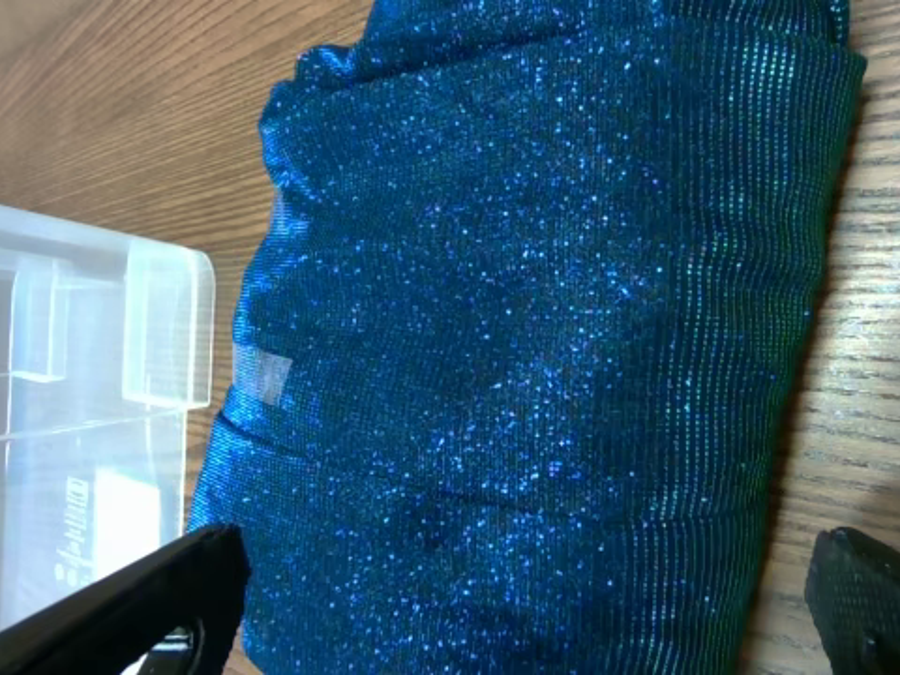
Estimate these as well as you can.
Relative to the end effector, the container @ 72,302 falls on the left.
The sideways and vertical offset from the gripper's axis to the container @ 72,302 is 27.8 cm left and 6.3 cm down.
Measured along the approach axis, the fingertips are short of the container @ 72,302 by 26.7 cm.
